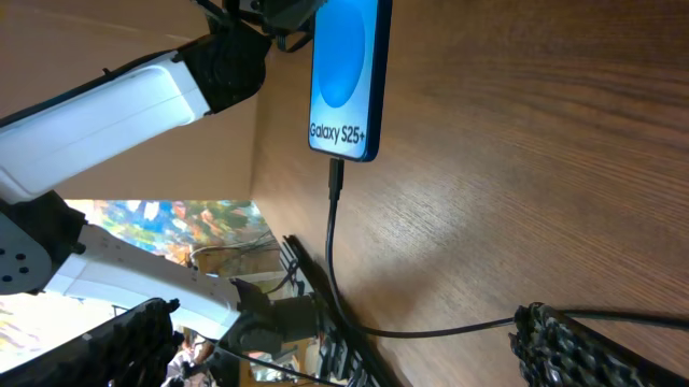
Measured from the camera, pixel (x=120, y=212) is 201.9 centimeters away.
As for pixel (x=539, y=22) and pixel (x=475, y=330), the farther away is pixel (x=475, y=330).
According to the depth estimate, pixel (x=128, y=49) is 77.0 centimeters from the camera.
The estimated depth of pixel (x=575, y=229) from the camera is 22.6 centimeters.
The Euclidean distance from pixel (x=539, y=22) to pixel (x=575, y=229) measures 14.6 centimeters.
